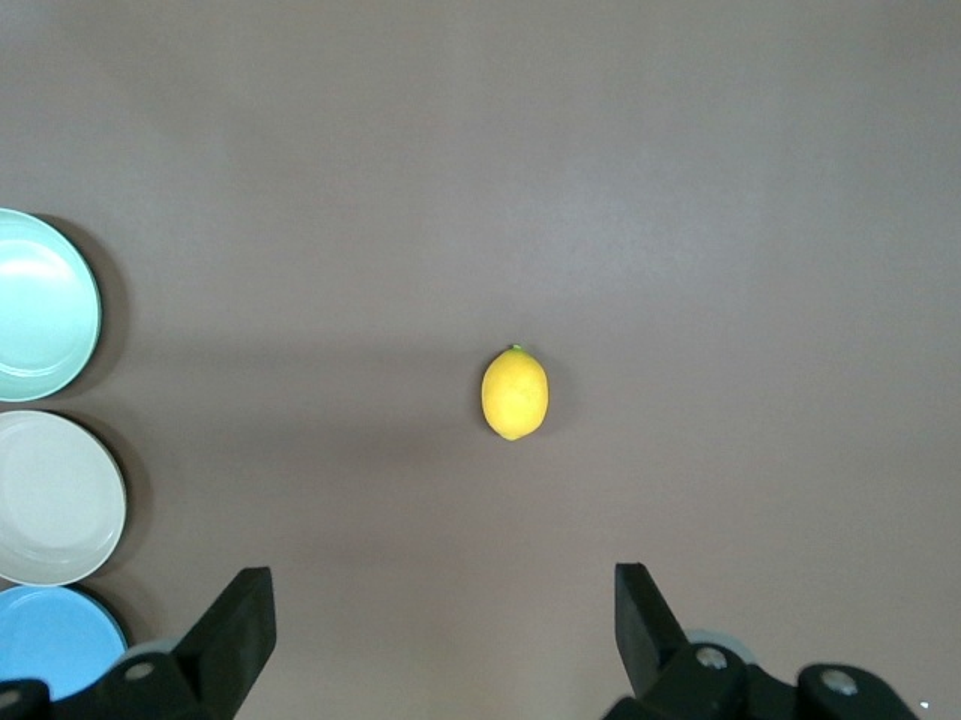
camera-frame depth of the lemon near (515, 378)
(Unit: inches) That's 21.9 inches.
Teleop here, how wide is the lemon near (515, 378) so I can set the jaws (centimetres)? roughly 7.3 centimetres
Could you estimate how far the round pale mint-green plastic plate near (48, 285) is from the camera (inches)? It's roughly 23.1 inches from the lens.
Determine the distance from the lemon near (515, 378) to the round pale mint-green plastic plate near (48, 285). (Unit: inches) My estimate is 19.0 inches.
